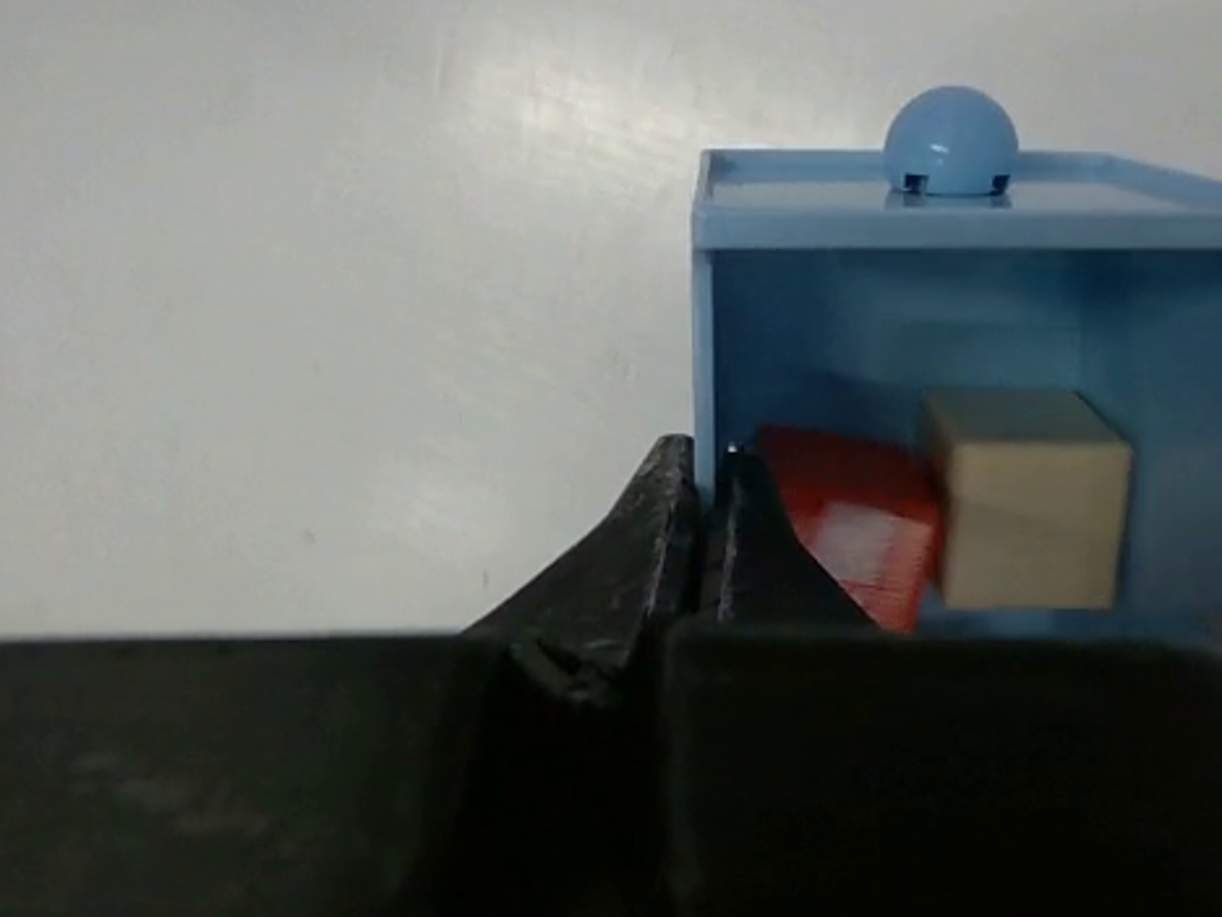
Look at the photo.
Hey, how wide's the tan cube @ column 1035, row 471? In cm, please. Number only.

2.8

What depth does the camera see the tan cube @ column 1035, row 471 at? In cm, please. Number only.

16.3

